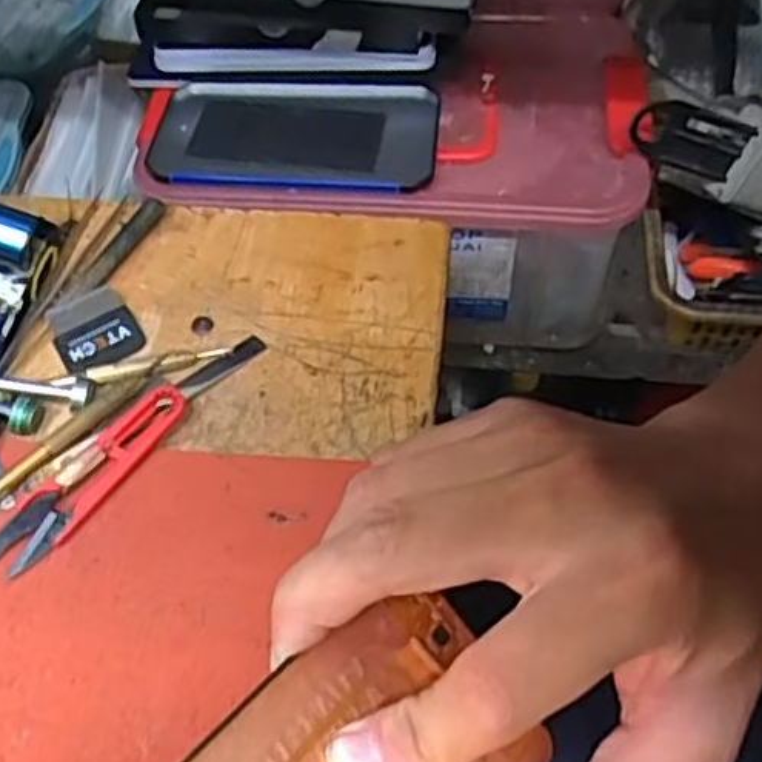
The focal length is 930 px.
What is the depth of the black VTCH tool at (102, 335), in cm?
46.2
